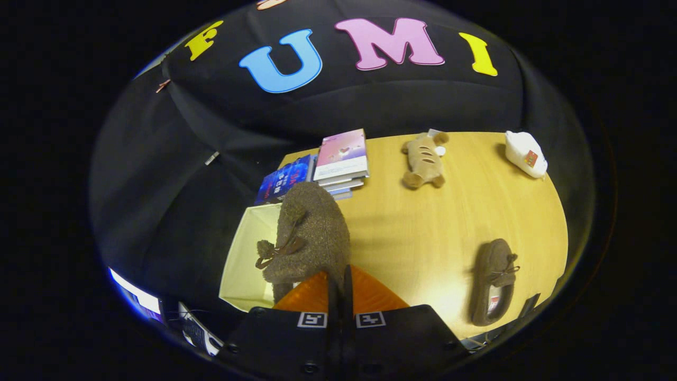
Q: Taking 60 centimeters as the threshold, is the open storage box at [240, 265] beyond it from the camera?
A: no
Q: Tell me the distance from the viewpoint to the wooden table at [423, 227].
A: approx. 39.4 centimeters
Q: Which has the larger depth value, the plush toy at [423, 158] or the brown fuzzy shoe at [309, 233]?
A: the plush toy
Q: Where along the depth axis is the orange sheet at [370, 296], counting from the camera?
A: approx. 8.9 centimeters
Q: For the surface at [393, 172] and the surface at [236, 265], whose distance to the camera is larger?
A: the surface at [393, 172]
